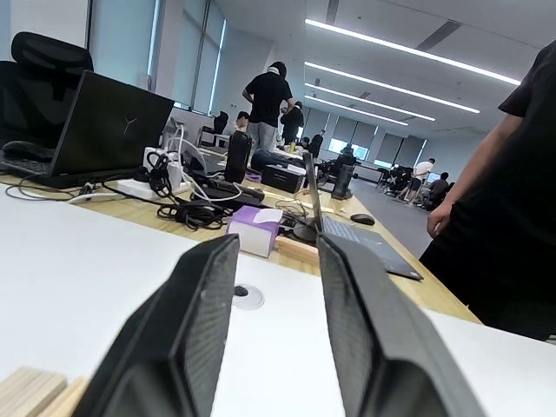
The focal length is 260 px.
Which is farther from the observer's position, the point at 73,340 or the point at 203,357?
the point at 73,340

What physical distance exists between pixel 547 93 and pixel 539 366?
63.3 cm

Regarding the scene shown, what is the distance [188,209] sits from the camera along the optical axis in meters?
0.605

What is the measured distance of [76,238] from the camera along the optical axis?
0.404 m

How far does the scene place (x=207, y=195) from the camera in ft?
2.507

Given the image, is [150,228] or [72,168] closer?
[150,228]

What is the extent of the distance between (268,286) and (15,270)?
319 millimetres

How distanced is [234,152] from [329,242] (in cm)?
108.0

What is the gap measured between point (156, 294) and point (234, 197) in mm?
742

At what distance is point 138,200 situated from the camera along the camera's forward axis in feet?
2.101

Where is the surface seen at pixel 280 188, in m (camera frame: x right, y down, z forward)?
(0.011, -0.169, 1.303)

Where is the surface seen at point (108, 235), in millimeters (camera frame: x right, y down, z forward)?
(-281, 21, 437)

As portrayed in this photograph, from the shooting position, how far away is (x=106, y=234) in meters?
0.438

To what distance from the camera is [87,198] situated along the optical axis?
565mm

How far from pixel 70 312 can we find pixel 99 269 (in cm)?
8.4

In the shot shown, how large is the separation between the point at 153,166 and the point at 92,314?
465mm

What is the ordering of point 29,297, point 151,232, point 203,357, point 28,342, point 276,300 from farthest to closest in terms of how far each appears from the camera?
point 151,232 > point 276,300 > point 29,297 > point 28,342 > point 203,357

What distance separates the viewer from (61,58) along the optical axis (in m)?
1.231

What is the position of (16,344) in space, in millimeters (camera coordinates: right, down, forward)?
(-228, 106, 226)

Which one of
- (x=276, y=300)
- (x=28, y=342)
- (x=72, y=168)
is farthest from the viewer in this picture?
(x=72, y=168)

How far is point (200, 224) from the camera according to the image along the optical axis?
0.591 m

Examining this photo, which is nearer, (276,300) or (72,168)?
(276,300)

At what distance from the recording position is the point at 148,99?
0.701 m
